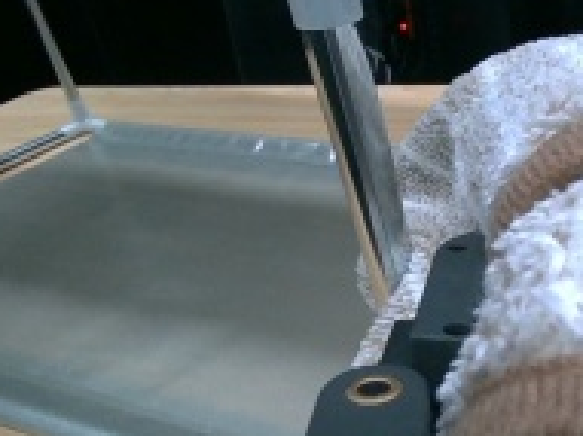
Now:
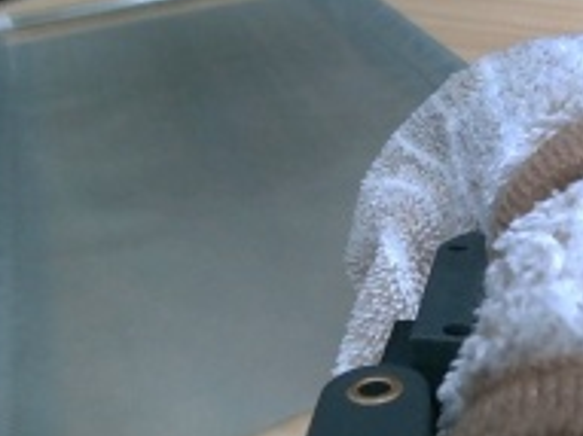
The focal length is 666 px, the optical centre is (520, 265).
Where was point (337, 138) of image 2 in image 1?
[213, 242]
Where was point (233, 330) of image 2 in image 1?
[110, 425]
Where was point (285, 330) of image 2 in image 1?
[158, 418]
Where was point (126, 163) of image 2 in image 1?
[12, 289]
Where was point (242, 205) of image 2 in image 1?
[122, 313]
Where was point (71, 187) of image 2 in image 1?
out of view
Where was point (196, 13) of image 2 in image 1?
[85, 142]
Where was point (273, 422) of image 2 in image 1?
out of view
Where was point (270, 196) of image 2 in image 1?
[149, 302]
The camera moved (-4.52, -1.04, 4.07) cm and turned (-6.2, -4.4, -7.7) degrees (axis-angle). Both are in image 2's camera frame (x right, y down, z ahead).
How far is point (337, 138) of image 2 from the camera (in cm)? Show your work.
In image 1: (213, 242)
Lens distortion: small
With the camera's turn undone = (213, 242) rotated by (6.2, 4.4, 7.7) degrees = (280, 134)
Parallax in x = 280 - 337 = -57 px
Pixels from centre = 280 - 520 = -240 px
Depth = (focal length * move right - pixels from centre * move ahead) / parallax = (666 * (-4.52) - (-240) * 4.07) / (-57) = (-3010.32 - (-976.8)) / (-57) = -2033.52 / (-57) = 35.7 cm
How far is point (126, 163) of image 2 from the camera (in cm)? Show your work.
In image 1: (12, 289)
Lens distortion: too large to triangulate
Depth by eye ≈ 33.5 cm
